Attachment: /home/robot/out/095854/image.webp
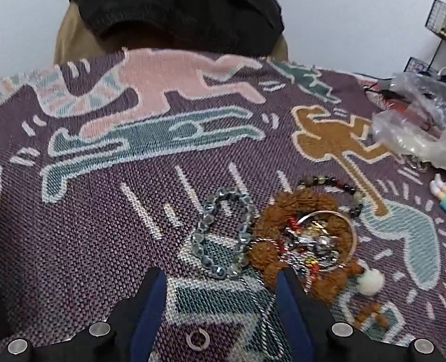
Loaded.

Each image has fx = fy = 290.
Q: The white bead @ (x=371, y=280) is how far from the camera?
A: It's roughly 16.1cm from the lens.
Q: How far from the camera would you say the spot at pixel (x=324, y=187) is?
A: 26.5cm or so.
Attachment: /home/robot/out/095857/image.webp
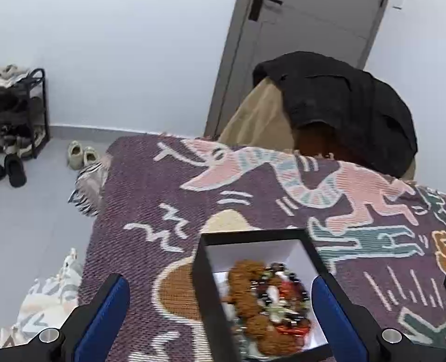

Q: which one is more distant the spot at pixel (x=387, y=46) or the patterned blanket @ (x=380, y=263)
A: That would be the spot at pixel (x=387, y=46).
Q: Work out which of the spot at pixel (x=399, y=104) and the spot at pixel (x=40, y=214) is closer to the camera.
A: I'd say the spot at pixel (x=399, y=104).
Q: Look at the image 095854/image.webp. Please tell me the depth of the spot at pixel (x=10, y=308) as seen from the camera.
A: Roughly 12.9cm.
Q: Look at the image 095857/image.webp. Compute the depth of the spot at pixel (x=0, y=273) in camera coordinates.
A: Looks like 86.1cm.
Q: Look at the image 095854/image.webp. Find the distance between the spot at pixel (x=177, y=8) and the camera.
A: Approximately 51.7cm.
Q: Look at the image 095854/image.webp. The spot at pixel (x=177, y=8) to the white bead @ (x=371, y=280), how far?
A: About 58.6cm apart.
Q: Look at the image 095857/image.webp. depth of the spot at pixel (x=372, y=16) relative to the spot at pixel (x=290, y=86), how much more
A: By about 80.2cm.
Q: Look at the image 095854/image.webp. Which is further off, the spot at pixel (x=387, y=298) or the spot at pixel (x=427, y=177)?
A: That's the spot at pixel (x=427, y=177).
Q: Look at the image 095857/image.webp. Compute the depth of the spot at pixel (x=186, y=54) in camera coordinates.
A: Its depth is about 148.9cm.
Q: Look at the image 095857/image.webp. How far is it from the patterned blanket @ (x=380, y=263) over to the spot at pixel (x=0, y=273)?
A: About 126.0cm, straight-line.
